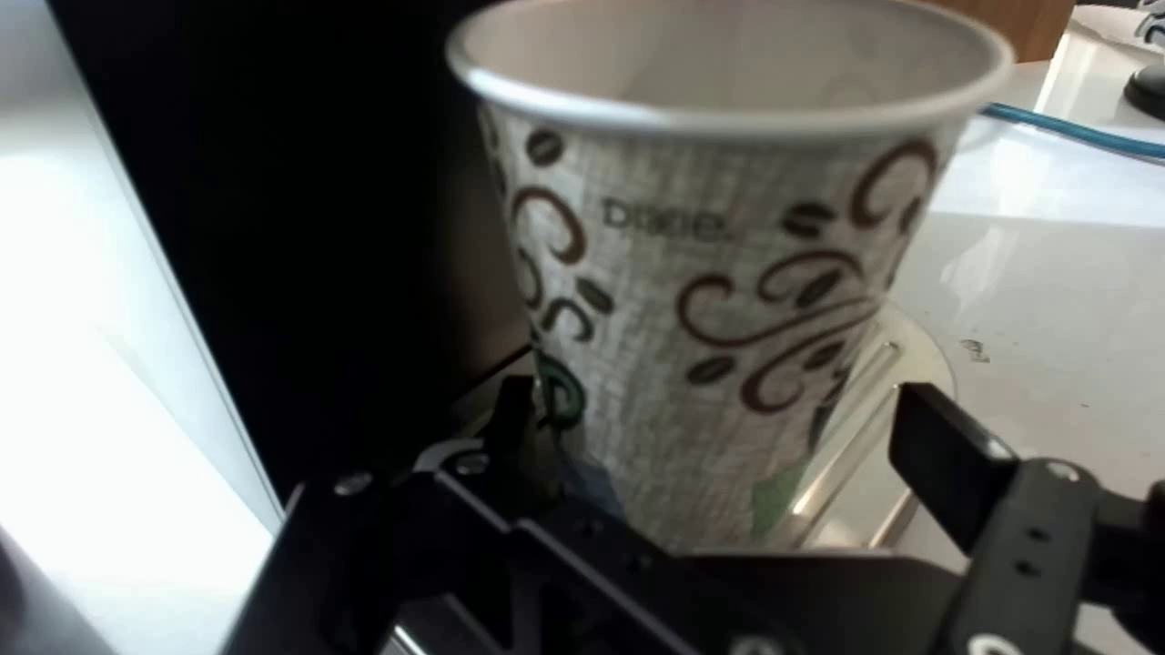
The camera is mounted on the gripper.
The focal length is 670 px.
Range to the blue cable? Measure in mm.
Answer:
I'd estimate 456 mm.
